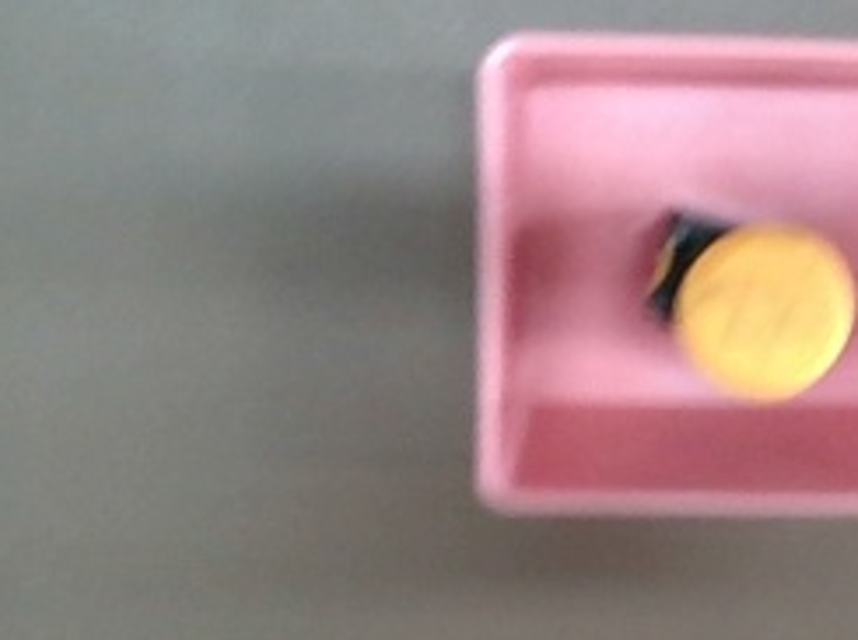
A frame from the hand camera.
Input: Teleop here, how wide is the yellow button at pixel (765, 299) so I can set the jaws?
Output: roughly 0.040m
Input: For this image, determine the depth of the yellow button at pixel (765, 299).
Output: 0.301m from the camera.
